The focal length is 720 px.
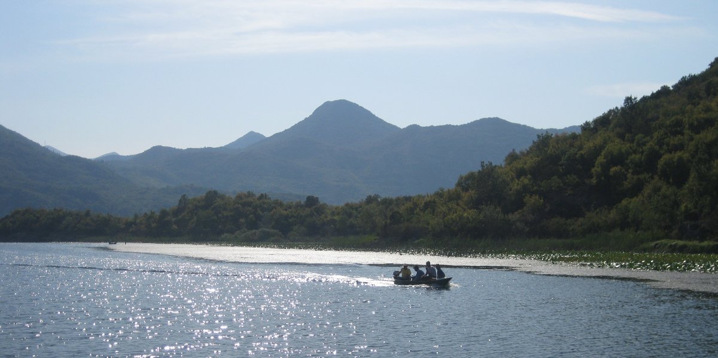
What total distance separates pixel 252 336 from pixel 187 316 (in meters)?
7.89

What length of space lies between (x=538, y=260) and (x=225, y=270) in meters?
32.4

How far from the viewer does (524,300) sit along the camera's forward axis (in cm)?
4453

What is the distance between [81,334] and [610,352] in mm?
23435

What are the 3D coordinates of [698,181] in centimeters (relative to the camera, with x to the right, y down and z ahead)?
(3551, 22, 7506)

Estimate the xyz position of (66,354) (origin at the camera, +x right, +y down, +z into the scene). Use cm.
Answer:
(-1172, 702, 2878)

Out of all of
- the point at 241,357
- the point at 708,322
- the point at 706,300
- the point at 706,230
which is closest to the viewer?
the point at 241,357

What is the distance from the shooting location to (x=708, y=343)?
3000cm

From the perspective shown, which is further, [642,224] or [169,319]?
[642,224]

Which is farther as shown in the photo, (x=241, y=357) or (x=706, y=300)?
(x=706, y=300)

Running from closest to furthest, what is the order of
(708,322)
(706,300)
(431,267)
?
(708,322), (706,300), (431,267)

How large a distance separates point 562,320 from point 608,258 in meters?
33.6

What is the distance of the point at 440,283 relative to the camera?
53.9 m

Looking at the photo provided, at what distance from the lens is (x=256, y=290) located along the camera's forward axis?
53.1 metres

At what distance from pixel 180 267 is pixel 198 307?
35.1 m

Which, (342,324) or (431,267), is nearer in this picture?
(342,324)

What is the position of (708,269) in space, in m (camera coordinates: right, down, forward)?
(27.12, 7.04, 55.75)

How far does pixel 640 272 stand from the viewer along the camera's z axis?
59.1 metres

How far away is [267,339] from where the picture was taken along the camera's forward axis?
32156 millimetres

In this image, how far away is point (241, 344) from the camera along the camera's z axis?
30984 millimetres

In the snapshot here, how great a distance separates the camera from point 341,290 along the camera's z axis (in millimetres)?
52625

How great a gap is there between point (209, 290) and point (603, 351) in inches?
1276

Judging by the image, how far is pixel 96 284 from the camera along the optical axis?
5797 cm
